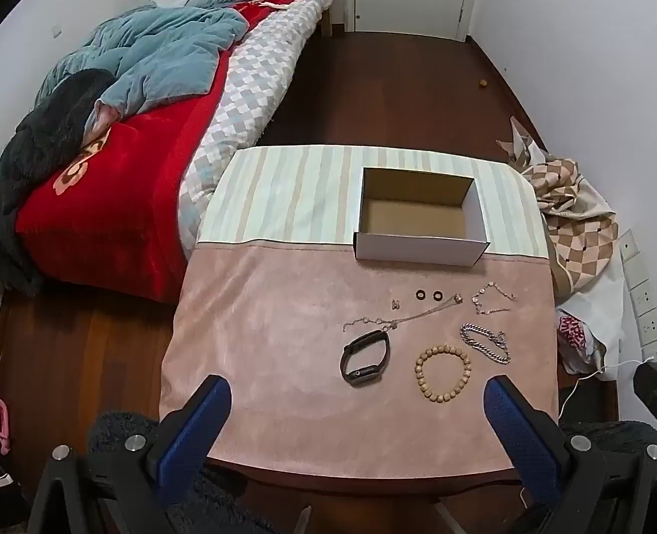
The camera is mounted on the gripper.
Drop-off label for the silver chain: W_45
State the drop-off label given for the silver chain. The drop-off label for the silver chain is W_45.
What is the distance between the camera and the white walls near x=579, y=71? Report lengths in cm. 69.7 centimeters
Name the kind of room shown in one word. Bedroom
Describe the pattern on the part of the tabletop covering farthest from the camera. Pale stripes
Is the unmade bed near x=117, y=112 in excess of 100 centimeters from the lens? No
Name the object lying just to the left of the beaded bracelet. It is a black fitness band.
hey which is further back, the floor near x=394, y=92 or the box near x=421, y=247 The floor
